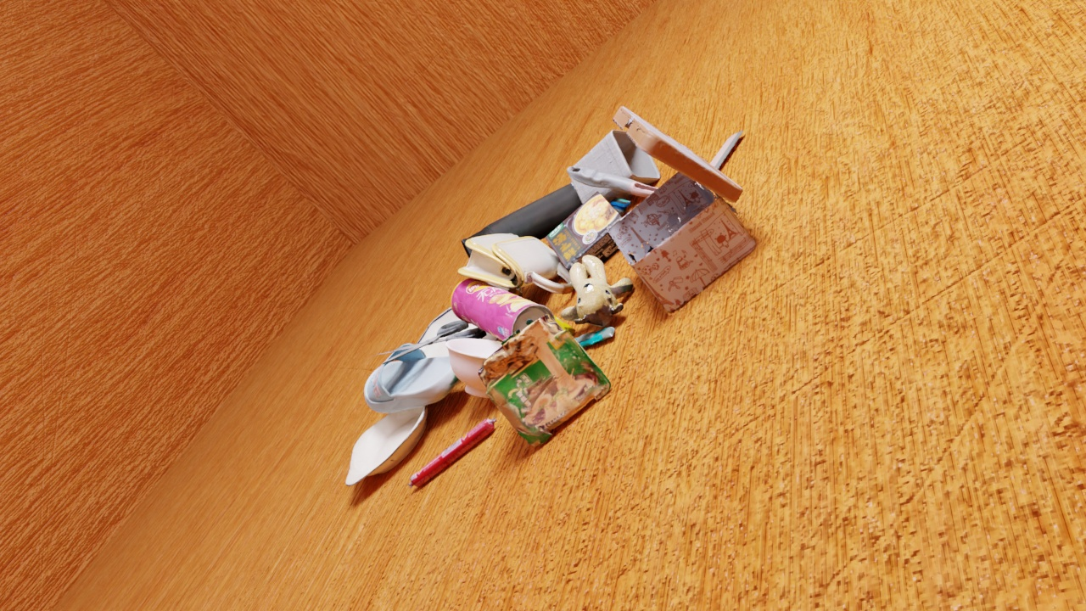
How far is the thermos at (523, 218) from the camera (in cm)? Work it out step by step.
Edges: (470, 238), (572, 186)
Actual size across the line of sight ≈ 20.0 cm
Size in pixels = √((572 − 470)² + (238 − 186)²) = 114 px
Focal length ≈ 780 px
Depth = focal length × actual size / size in pixels = 780 × 20.0 / 114 = 136.8 cm
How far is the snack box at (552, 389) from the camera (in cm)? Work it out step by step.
Edges: (500, 411), (582, 346)
Actual size across the line of sight ≈ 12.2 cm
Size in pixels = √((582 − 500)² + (411 − 346)²) = 105 px
Depth = focal length × actual size / size in pixels = 780 × 12.2 / 105 = 90.6 cm
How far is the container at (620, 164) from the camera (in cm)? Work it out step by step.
Edges: (576, 192), (650, 155)
Actual size across the line of sight ≈ 13.7 cm
Size in pixels = √((650 − 576)² + (192 − 155)²) = 83 px
Depth = focal length × actual size / size in pixels = 780 × 13.7 / 83 = 128.7 cm
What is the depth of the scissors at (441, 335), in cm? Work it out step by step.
Edges: (383, 362), (485, 334)
Actual size across the line of sight ≈ 16.4 cm
Size in pixels = √((485 − 383)² + (362 − 334)²) = 106 px
Depth = focal length × actual size / size in pixels = 780 × 16.4 / 106 = 120.7 cm
